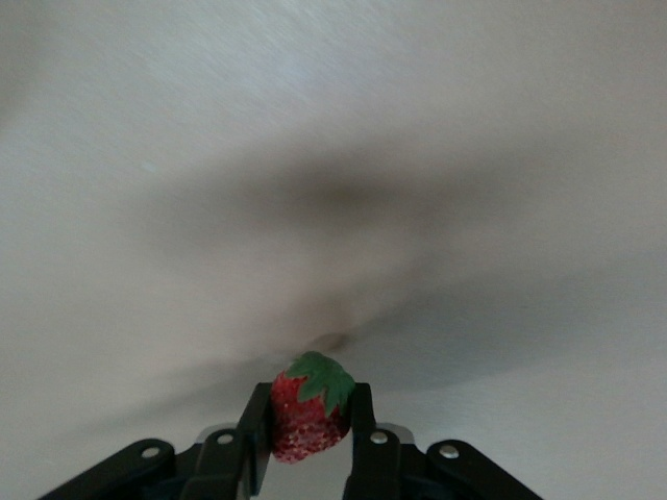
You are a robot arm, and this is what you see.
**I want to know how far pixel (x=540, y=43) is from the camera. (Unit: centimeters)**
12 centimeters

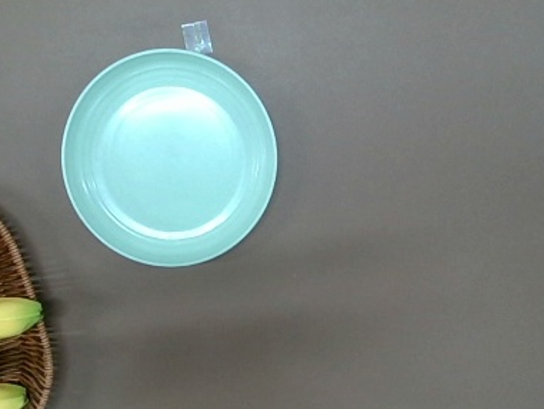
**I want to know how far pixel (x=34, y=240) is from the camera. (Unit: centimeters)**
52 centimeters

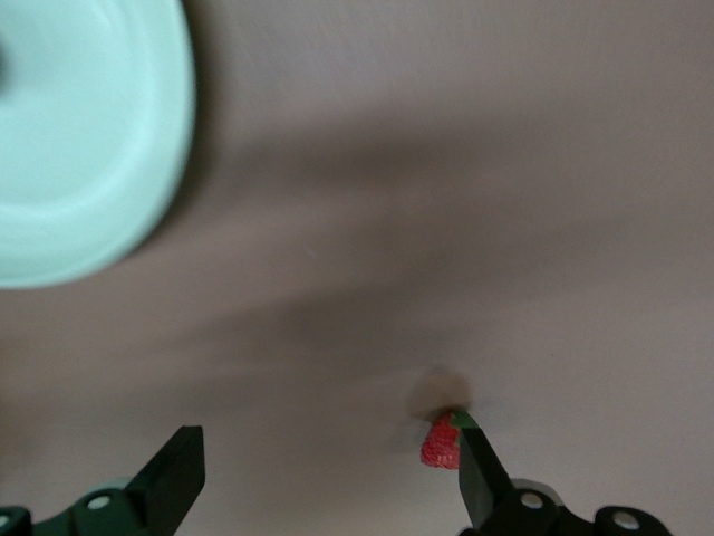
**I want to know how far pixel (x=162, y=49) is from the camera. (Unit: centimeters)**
17 centimeters

